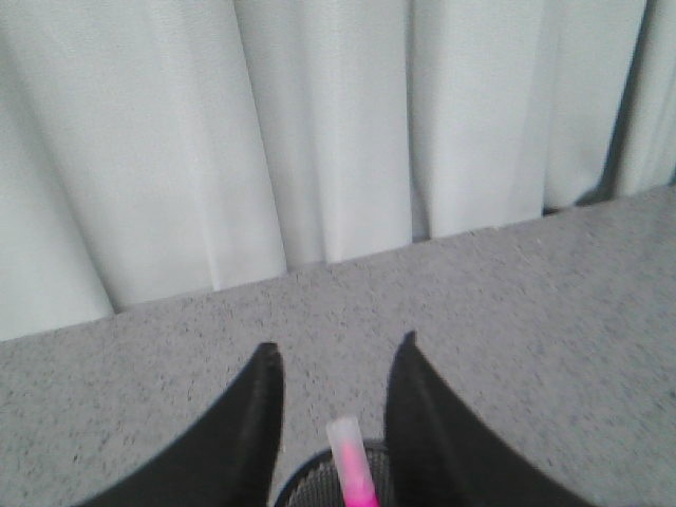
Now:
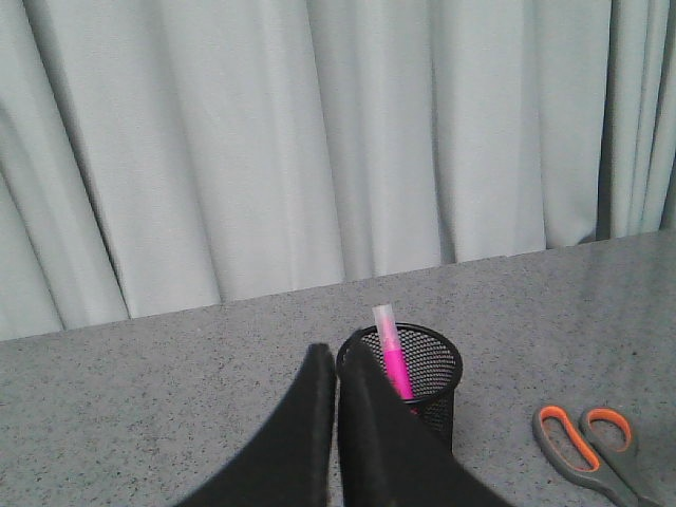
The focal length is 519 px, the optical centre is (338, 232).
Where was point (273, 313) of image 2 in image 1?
[185, 332]
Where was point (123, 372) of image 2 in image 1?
out of view
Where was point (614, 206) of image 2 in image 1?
[627, 155]
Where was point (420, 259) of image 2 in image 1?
[386, 237]
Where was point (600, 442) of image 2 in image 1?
out of view
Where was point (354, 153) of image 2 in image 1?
[293, 100]
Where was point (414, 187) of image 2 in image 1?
[380, 147]
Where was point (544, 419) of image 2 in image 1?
out of view
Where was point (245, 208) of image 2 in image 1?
[134, 184]
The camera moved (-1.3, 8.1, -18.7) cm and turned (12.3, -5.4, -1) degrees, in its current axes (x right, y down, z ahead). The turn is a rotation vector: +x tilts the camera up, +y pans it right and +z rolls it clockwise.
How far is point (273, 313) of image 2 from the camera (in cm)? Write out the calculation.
Match in image 1: (185, 332)
Lens distortion: small
With the camera's turn undone = (185, 332) rotated by (-12.3, 5.4, 1) degrees = (226, 448)
Disparity in y = 448 - 313 = 135 px
Pixels from centre = 448 - 232 = 216 px
Depth = (focal length × move down - pixels from centre × move ahead) / disparity = (519 × 8.1 - 216 × (-18.7)) / 135 = (4203.9 - (-4039.2)) / 135 = 8243.1 / 135 = 61.1 cm
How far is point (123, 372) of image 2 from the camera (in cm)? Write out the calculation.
Match in image 1: out of view, so can't triangulate
Depth by eye ≈ 52.7 cm
